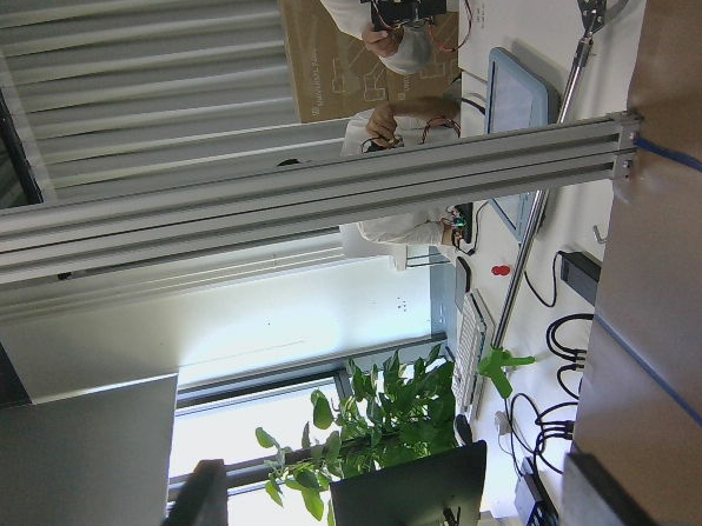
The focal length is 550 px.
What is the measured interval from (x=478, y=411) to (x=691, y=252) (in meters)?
1.078

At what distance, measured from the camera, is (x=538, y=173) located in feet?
1.837

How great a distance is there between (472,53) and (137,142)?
269.3cm

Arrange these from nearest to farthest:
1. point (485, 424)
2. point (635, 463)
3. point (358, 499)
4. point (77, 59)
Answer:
1. point (635, 463)
2. point (358, 499)
3. point (485, 424)
4. point (77, 59)

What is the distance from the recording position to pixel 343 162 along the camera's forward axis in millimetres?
522

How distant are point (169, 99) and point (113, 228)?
3014mm

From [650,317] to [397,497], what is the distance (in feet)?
2.160

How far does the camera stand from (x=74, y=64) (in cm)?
309.5

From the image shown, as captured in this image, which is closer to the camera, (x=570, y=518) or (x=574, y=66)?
(x=570, y=518)

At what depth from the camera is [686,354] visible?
557 mm

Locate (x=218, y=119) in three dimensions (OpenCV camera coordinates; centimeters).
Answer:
(-80.1, -86.9, 332.4)

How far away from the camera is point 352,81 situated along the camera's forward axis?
2.880m

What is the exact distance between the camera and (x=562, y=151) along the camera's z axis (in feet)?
1.814

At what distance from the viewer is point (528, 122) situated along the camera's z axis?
34.64 inches

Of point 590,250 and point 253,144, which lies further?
point 253,144

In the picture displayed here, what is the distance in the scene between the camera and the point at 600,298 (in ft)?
2.269

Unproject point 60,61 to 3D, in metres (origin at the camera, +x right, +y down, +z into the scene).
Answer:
(-1.630, -1.132, 3.080)

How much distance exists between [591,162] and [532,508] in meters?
0.894

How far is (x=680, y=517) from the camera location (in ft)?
2.009

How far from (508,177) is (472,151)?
4.9 centimetres

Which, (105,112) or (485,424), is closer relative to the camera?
(485,424)

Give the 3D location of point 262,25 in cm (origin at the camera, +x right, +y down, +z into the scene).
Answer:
(-50.7, -135.8, 314.2)

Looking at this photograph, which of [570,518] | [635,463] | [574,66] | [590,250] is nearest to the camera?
[570,518]
